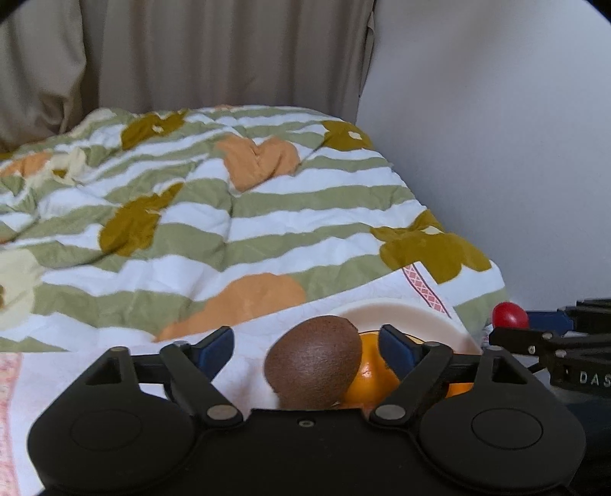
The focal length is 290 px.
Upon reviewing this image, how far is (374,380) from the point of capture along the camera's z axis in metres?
0.174

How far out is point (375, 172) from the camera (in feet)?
2.439

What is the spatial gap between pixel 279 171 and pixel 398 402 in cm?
69.8

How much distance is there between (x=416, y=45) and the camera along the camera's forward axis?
69.1 centimetres

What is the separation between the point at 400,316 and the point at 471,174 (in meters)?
0.670

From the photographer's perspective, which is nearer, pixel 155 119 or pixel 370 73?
pixel 155 119

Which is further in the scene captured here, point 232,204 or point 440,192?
point 440,192

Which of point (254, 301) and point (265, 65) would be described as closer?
point (254, 301)

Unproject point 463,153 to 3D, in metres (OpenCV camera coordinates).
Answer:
(0.460, -0.330, 0.696)

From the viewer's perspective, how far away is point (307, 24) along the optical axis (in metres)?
0.852

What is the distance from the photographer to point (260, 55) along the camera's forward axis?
2.999 feet

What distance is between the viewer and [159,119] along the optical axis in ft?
2.673

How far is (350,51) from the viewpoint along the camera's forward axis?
0.928 metres

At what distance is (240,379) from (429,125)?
91.0 cm

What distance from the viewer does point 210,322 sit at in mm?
400

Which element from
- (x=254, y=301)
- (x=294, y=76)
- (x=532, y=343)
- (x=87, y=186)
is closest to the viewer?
(x=532, y=343)

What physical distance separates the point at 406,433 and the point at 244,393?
0.177 metres

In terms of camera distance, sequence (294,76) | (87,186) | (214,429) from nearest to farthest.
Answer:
1. (214,429)
2. (87,186)
3. (294,76)

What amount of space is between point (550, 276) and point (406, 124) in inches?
27.08

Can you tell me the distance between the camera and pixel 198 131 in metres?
0.759

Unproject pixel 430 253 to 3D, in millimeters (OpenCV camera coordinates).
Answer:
(221, -22, 474)

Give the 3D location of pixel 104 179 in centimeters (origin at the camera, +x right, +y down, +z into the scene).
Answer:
(-53.0, -22.6, 58.6)

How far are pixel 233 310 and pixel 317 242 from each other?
0.213 metres
